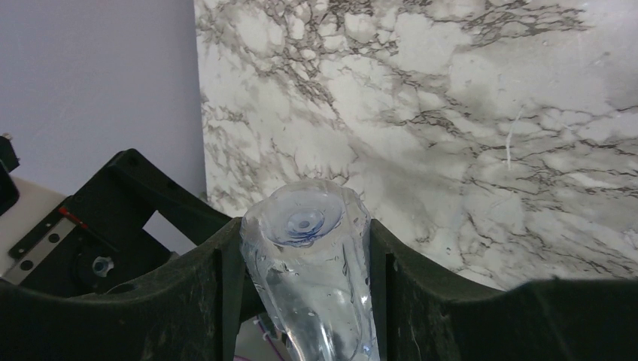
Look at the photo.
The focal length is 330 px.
The real-world distance between the point at 324,129 and the point at 445,173 is approximately 14 cm.
Measured point to point, the point at 235,207 and the point at 575,212 are 50 cm apart.
The point at 379,166 is at a depth of 30 cm.
Between the point at 445,173 and the point at 282,297, the one lying at greater depth is the point at 445,173.
From the viewpoint of this photo, the point at 235,207 is 59 cm away.
From the lens, the point at 575,212 is about 19 cm away.
In this image, the depth of the point at 324,129 is roughly 35 cm.
Between the point at 471,294 and the point at 282,297, the distance is 8 cm.
